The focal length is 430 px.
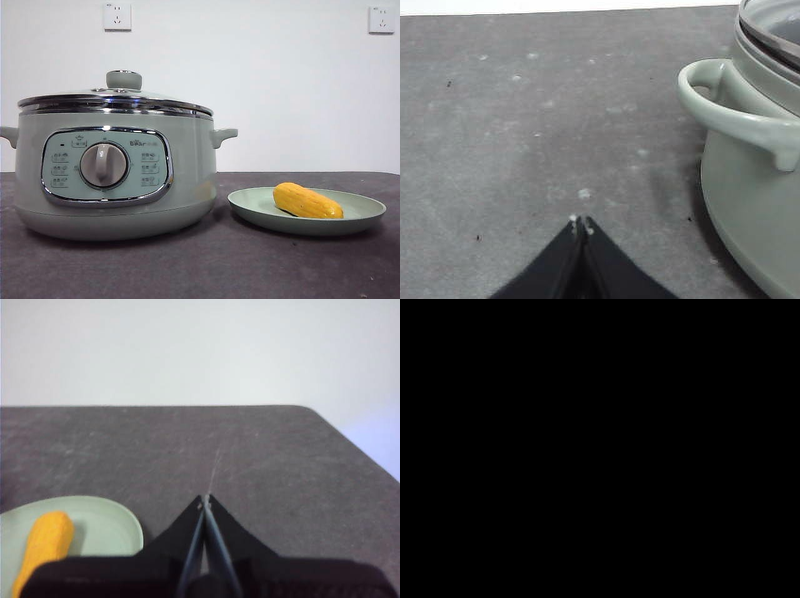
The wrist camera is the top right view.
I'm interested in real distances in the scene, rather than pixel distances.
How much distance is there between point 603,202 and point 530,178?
6.4cm

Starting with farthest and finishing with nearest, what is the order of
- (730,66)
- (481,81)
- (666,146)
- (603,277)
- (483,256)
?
(481,81) > (666,146) > (483,256) > (730,66) > (603,277)

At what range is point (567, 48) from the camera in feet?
1.892

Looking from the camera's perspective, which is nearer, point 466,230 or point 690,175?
point 466,230

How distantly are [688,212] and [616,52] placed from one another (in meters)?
0.313

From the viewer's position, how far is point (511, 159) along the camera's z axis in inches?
14.26

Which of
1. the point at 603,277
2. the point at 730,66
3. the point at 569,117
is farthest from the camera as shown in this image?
the point at 569,117

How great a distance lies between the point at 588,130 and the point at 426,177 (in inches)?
5.82

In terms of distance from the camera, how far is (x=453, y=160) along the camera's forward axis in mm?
360

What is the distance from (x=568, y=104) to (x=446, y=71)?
6.87 inches

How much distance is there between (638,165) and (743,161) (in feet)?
0.453

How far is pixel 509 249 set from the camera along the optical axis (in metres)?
0.278

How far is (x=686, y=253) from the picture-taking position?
0.915ft

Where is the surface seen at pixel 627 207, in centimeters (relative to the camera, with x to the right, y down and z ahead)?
(2.0, 4.2, 31.4)

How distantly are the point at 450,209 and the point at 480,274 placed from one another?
69 mm

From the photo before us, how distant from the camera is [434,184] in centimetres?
33.1

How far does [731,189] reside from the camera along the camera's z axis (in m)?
0.242

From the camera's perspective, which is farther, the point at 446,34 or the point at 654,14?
the point at 654,14

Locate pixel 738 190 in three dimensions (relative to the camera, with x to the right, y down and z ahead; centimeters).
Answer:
(7.5, 2.2, 23.6)

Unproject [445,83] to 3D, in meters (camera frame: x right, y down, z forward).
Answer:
(-0.177, -0.076, 0.485)

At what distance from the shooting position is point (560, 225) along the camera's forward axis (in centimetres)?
29.7

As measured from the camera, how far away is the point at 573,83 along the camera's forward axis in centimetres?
48.6

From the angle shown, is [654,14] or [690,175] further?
[654,14]
